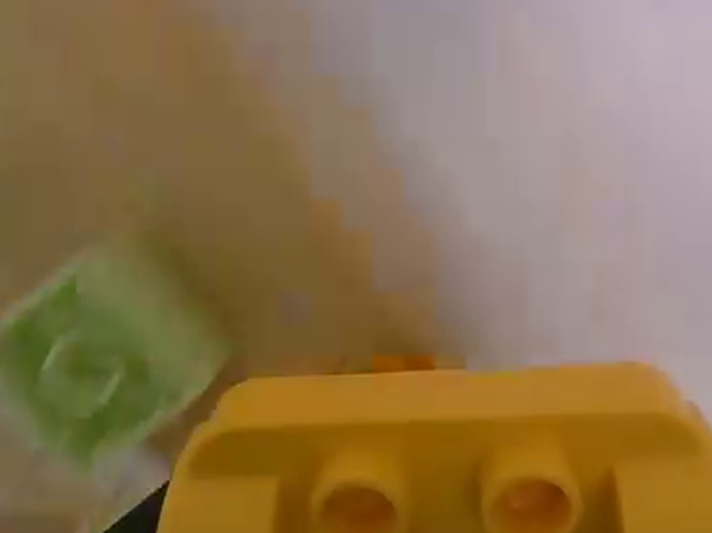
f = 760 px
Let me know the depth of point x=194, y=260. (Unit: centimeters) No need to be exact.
16 cm

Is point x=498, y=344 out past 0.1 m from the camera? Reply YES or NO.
YES

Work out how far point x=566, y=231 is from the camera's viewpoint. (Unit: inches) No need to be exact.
6 in

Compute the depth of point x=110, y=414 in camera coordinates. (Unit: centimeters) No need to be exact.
15 cm

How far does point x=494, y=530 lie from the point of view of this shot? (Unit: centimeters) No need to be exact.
7 cm

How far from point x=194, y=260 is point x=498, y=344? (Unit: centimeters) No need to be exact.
6 cm

